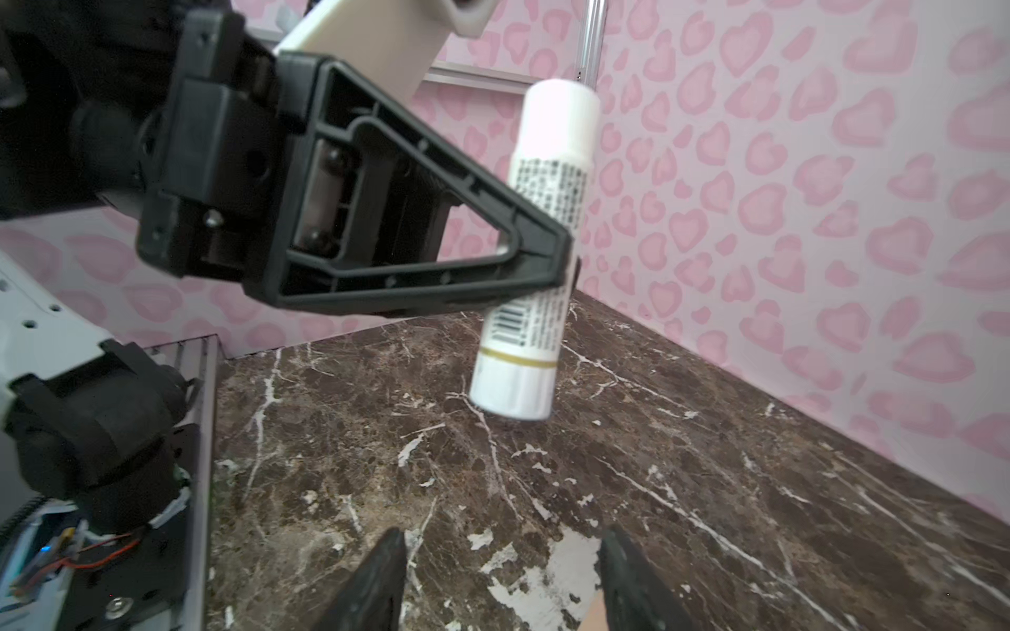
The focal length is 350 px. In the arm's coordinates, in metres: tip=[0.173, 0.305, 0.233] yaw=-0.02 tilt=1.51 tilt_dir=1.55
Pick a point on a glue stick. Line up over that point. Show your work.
Glue stick: at (552, 159)
Going straight down, the gripper lands: below the image
Offset right in the image ≈ 0.011 m
Offset up in the image ≈ 0.050 m
Image right, in the arm's axes = (cos(yaw), sin(yaw)) = (cos(-0.02), sin(-0.02)) = (1.000, -0.020)
Image up, in the arm's axes = (-sin(yaw), cos(yaw)) = (0.020, 1.000)
Move = offset right · image right + offset up · image up = 0.011 · (1.000, -0.020) + 0.050 · (0.020, 1.000) = (0.012, 0.050) m
Goal = tip + move = (0.173, 0.305) + (0.012, 0.050) = (0.185, 0.355) m
Length of the move = √(0.012² + 0.050²) = 0.051 m
Lined up already (within 0.02 m)? 0.051 ≥ 0.02, so no
